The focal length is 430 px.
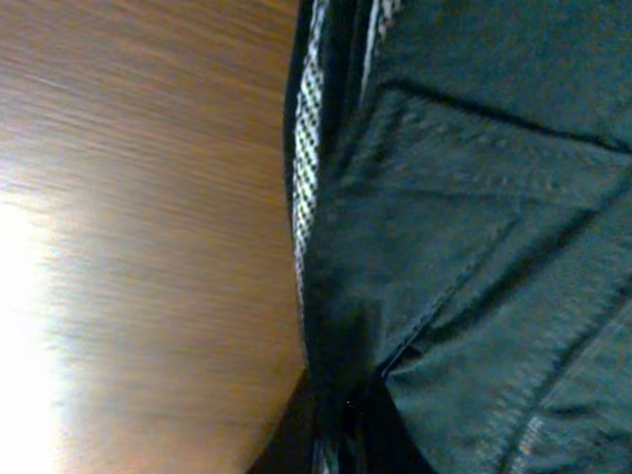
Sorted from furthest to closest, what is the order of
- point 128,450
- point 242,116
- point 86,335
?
point 128,450, point 86,335, point 242,116

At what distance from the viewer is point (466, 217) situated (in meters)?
0.117

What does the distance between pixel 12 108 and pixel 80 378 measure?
6.9cm

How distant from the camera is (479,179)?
113 millimetres

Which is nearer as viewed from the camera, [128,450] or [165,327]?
[165,327]

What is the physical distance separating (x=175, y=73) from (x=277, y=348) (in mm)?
72

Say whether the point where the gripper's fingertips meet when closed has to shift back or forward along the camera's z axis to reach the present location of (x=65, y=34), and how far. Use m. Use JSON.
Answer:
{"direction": "back", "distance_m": 0.019}

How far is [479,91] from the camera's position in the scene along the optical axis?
0.342ft

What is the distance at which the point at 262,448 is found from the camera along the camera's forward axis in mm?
137

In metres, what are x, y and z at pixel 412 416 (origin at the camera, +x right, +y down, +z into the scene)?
(0.033, 0.061, 0.141)

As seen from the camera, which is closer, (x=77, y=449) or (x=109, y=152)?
(x=109, y=152)

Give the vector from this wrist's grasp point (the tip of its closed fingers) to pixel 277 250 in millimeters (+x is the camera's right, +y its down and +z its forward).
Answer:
(-14, -31, 7)

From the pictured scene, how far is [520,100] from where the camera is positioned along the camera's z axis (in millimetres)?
108

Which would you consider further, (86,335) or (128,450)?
(128,450)

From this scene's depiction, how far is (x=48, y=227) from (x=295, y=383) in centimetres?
7.4

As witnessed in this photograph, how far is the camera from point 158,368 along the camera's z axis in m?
0.116

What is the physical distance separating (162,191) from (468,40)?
0.077 m

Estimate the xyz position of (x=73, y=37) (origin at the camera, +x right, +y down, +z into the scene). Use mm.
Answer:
(-42, -34, 76)

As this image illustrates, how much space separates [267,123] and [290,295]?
1.72 inches

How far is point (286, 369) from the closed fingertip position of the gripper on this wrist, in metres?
0.029

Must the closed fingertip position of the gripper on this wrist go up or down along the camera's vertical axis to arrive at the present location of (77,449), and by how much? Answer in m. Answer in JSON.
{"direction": "down", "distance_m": 0.028}

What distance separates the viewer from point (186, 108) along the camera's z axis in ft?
0.274

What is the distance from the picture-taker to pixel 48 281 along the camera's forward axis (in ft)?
0.326

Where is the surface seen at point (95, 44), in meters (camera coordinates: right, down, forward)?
(-0.038, -0.034, 0.077)

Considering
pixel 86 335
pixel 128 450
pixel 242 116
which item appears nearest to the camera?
pixel 242 116

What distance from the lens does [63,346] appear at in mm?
109
